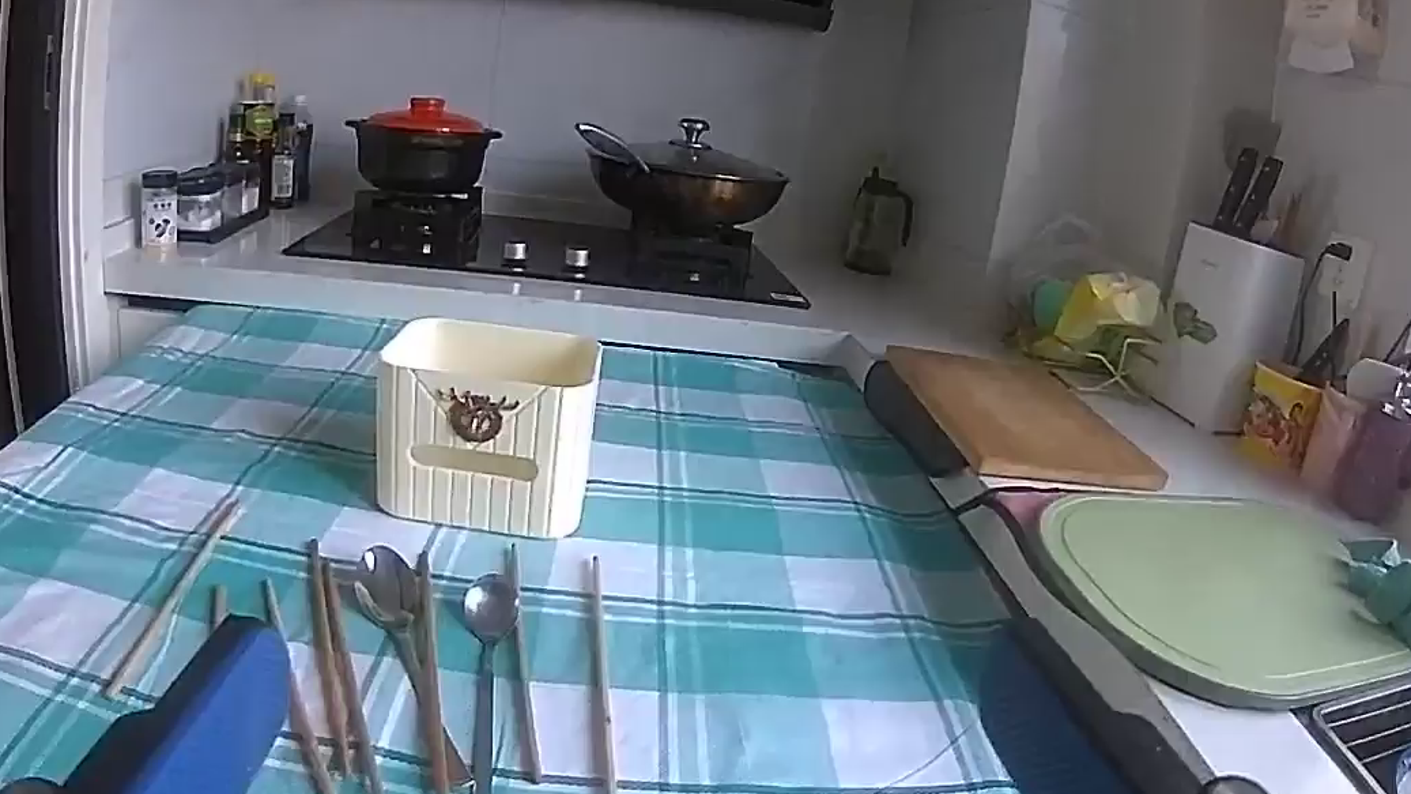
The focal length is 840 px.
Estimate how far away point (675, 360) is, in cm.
106.6
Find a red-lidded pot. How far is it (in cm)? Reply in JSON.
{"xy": [422, 146], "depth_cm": 122.3}
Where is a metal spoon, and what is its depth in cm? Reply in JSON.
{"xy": [490, 601], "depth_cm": 52.4}
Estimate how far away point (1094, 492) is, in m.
0.64
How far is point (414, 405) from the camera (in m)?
0.60
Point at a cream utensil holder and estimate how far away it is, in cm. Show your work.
Pixel: (490, 410)
Endpoints: (377, 412), (589, 441)
Span in the image = √((589 - 377)² + (441 - 412)²) = 214 px
True span ≈ 16.0 cm
Depth = focal length × true span / span in the image = 840 × 16.0 / 214 = 62.8 cm
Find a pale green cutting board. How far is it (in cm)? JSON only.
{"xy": [1230, 601], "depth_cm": 48.2}
